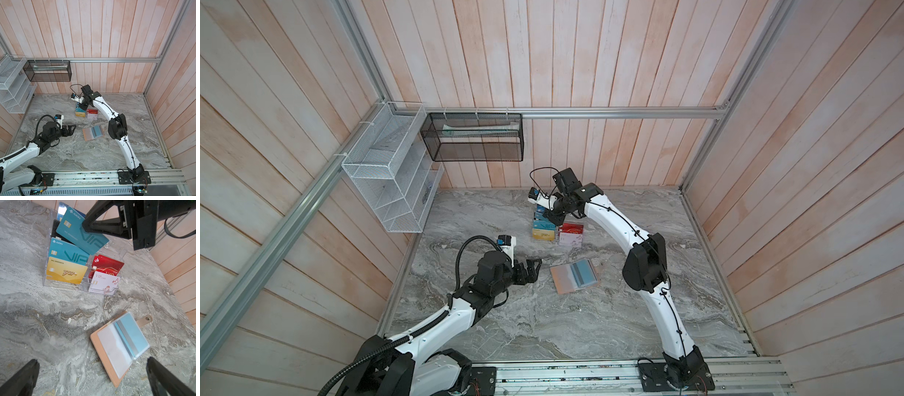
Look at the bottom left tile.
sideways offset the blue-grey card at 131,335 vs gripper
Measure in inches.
Right: 4 in
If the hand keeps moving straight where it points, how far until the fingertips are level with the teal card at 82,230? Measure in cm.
17 cm
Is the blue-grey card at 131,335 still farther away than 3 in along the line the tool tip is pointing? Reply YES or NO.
YES
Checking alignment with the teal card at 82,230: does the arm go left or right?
Left
